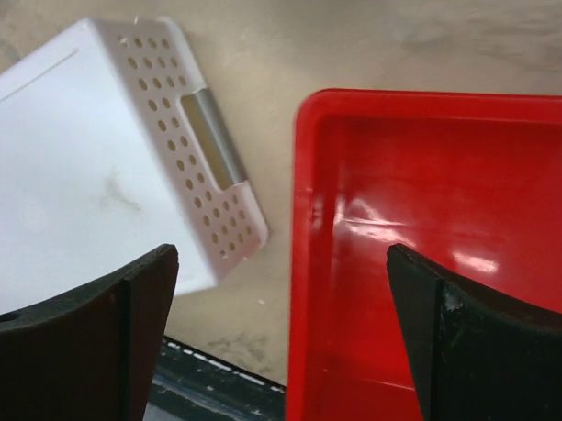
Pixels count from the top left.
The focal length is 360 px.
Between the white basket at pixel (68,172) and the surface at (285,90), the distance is 7 inches.
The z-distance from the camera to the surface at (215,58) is 11 inches.
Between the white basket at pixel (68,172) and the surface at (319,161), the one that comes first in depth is the surface at (319,161).
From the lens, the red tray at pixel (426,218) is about 11 inches away.
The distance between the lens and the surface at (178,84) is 11 inches.
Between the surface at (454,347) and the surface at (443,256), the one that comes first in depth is the surface at (454,347).
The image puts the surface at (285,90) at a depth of 11 inches.
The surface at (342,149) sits 11 inches from the camera.
